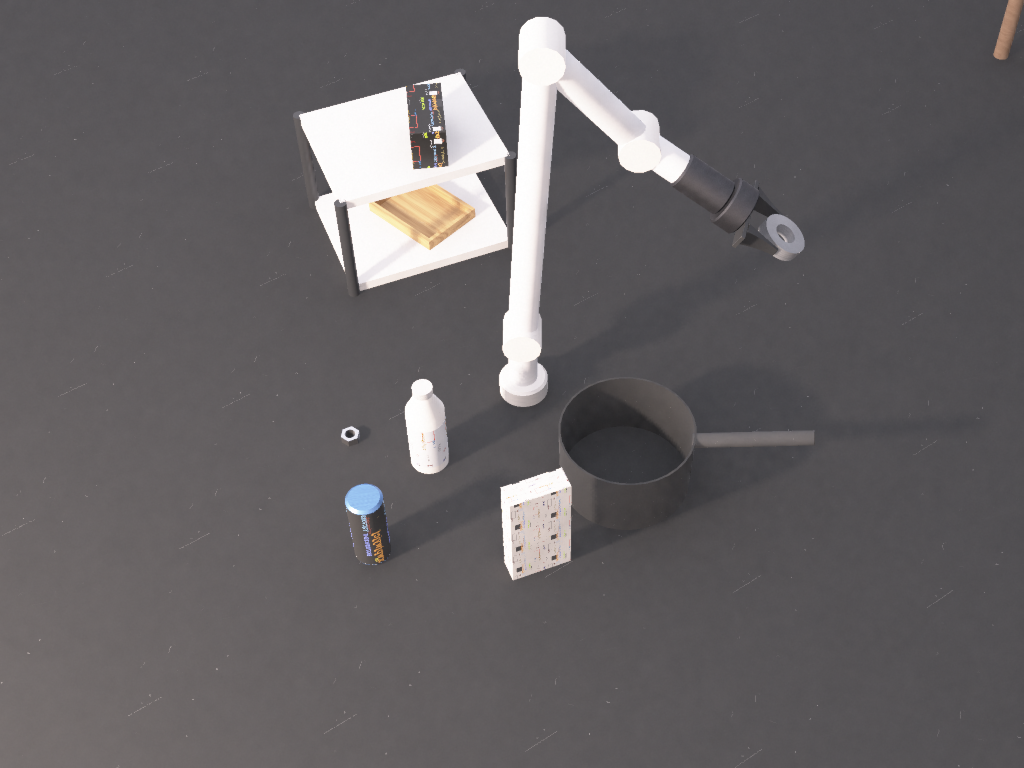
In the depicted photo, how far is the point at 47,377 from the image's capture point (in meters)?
2.32

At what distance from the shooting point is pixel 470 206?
2.50 meters

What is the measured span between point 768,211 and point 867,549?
507mm

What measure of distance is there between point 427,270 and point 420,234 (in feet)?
0.21

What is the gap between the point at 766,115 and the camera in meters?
2.70

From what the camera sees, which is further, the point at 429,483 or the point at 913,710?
the point at 429,483

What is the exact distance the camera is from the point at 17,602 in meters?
2.05

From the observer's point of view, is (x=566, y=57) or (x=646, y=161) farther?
(x=646, y=161)

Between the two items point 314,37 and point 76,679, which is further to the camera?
point 314,37

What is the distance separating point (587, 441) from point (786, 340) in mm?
389

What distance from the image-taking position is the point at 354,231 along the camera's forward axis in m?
2.50

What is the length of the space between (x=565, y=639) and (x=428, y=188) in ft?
3.06

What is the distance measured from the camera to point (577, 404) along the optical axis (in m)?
2.14

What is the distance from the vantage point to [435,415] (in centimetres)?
208.7

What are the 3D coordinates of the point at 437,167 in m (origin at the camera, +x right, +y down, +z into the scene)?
(-0.120, -0.350, 2.320)

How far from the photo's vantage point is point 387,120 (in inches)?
94.47

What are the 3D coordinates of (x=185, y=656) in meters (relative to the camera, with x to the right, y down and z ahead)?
(-0.452, 0.377, 1.984)
